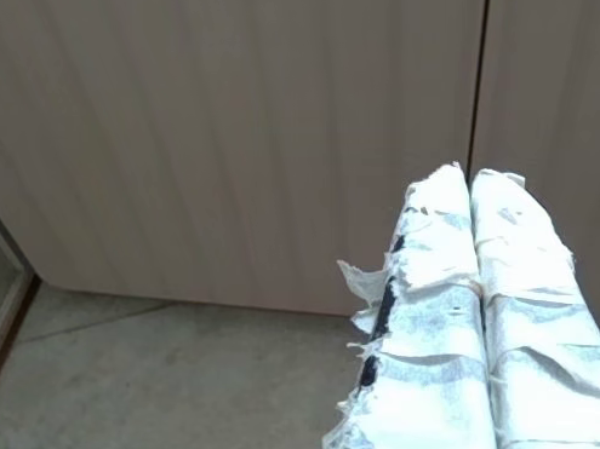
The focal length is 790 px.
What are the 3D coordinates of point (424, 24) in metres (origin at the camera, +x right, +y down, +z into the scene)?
(0.078, -0.123, 0.487)

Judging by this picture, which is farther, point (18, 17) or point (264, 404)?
point (264, 404)

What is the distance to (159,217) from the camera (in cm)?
71.5

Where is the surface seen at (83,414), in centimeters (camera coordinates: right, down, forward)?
(-21.4, 19.2, 82.1)

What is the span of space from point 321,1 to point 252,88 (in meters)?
0.096

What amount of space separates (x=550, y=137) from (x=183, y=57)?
258mm

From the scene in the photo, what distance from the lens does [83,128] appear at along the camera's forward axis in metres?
0.630

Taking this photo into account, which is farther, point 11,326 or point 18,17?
point 11,326

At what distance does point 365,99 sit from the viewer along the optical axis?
54.9 centimetres

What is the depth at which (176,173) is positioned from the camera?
25.97 inches

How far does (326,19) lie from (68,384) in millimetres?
519

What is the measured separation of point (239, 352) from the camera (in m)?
0.847

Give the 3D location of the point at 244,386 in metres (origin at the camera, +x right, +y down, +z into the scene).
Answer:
(-0.055, 0.167, 0.822)

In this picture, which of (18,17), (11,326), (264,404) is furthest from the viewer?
(11,326)

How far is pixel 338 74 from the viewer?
53.4 cm

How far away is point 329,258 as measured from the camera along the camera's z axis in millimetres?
728

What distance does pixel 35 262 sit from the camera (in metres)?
0.819

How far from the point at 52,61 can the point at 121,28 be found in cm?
6.7

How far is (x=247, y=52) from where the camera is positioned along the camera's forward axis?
0.533 metres

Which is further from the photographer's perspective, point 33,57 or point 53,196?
point 53,196

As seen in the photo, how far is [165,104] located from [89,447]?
383mm

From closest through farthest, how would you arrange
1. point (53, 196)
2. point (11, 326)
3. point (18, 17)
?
1. point (18, 17)
2. point (53, 196)
3. point (11, 326)

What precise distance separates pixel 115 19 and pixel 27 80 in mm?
102
